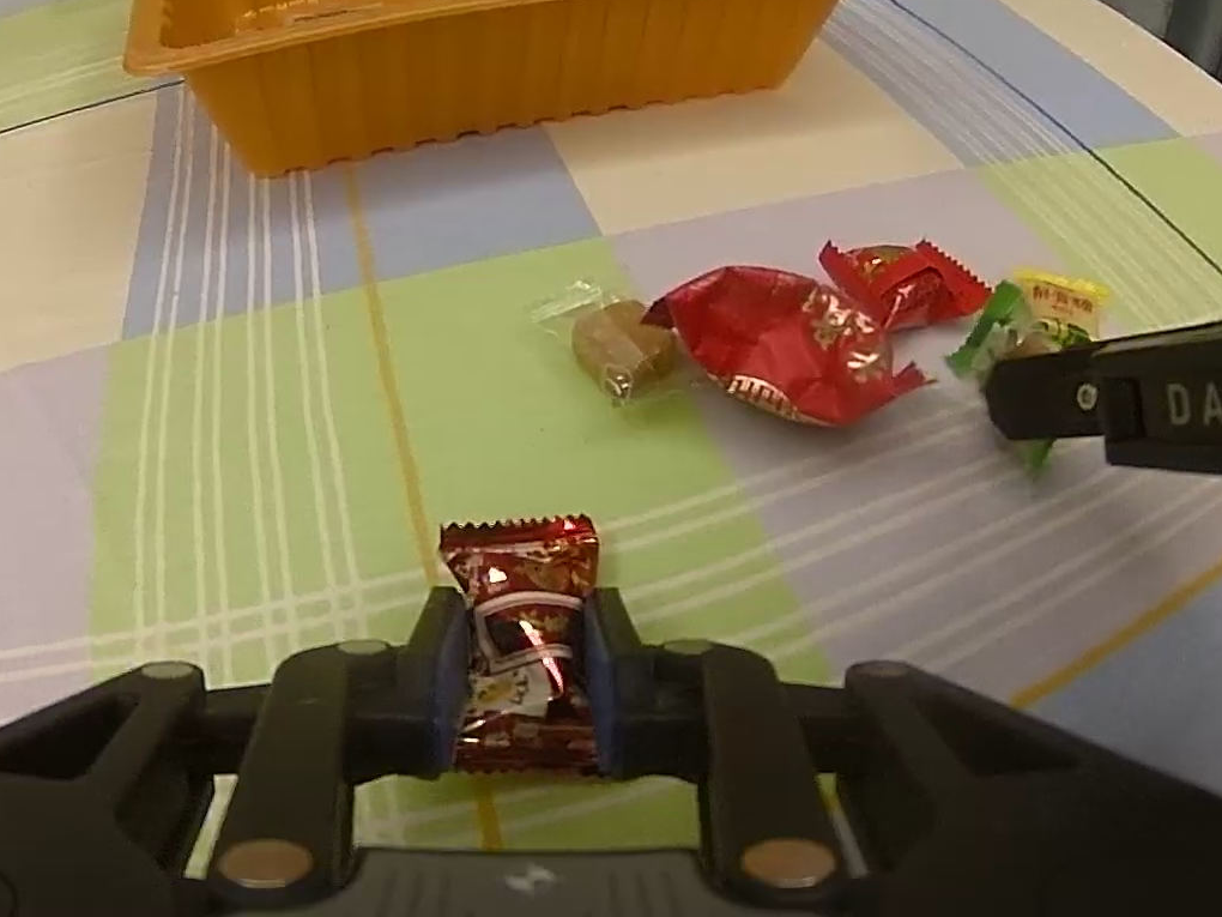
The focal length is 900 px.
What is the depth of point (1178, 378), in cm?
10.1
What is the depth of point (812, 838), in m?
0.063
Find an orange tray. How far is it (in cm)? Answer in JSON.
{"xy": [303, 46], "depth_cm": 25.3}
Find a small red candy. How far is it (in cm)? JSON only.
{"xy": [782, 343], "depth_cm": 19.3}
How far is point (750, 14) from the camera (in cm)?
29.6
